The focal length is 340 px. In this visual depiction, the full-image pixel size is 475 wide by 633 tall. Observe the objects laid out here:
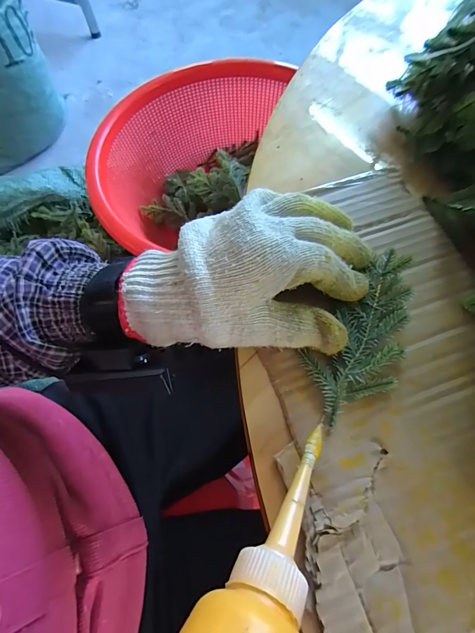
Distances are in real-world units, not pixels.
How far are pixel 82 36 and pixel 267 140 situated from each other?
1.736 m

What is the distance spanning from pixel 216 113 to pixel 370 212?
0.480 meters

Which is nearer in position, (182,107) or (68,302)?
(68,302)

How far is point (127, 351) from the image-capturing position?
22.4 cm

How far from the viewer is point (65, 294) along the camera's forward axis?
9.11 inches

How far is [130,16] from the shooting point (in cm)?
160.0

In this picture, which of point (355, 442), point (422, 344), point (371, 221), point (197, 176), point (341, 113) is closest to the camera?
point (355, 442)

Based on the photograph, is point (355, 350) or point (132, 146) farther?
point (132, 146)

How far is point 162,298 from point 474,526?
0.719ft

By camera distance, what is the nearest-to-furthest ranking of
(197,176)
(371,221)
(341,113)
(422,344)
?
(422,344) → (371,221) → (341,113) → (197,176)

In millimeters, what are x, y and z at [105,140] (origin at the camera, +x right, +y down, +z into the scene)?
(-206, -273, 531)

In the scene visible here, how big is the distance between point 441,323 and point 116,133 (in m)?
0.547

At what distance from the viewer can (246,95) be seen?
0.606 metres

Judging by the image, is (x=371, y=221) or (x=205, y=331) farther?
(x=371, y=221)

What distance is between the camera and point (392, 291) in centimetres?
23.5

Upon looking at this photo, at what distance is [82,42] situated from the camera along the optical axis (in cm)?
150.5

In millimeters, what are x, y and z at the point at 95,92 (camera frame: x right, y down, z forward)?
(-596, -945, 1438)

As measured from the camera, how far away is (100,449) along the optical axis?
0.340 meters

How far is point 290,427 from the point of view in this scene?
217 millimetres

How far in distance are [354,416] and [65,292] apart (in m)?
0.207

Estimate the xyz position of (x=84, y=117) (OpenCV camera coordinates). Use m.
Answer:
(-0.632, -0.822, 1.408)

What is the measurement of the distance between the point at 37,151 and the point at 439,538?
1.537 metres

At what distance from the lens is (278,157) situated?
12.32 inches
